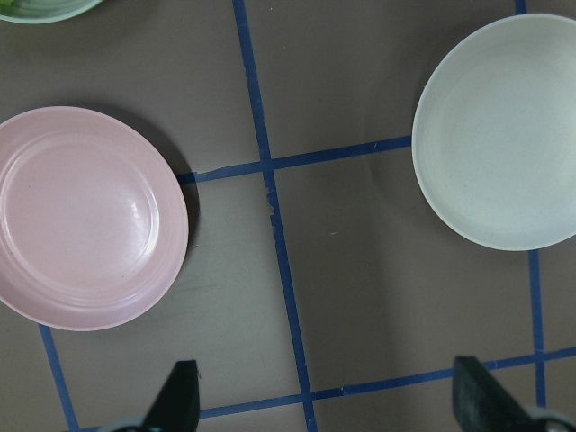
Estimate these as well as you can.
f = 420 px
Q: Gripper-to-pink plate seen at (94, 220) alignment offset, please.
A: Adjust 197mm left and 29mm up.
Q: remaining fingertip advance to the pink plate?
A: Roughly 233mm.
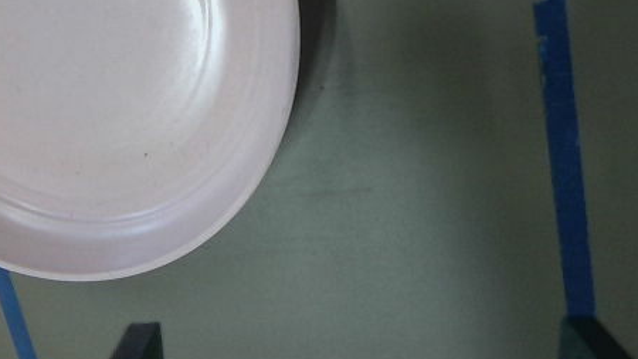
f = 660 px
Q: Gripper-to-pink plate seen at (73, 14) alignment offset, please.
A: Adjust 100mm left and 79mm up.
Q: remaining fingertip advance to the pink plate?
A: Roughly 94mm.
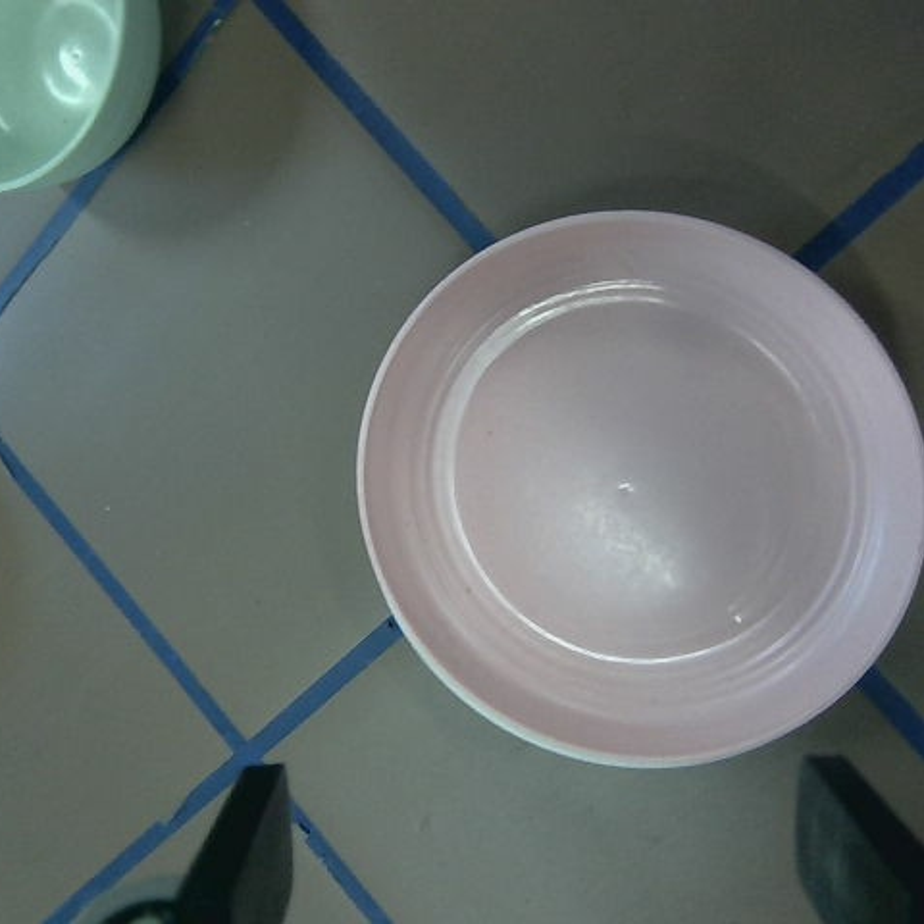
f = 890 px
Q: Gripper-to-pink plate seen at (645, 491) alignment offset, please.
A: Adjust 54mm right and 26mm up.
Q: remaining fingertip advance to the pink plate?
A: Roughly 187mm.
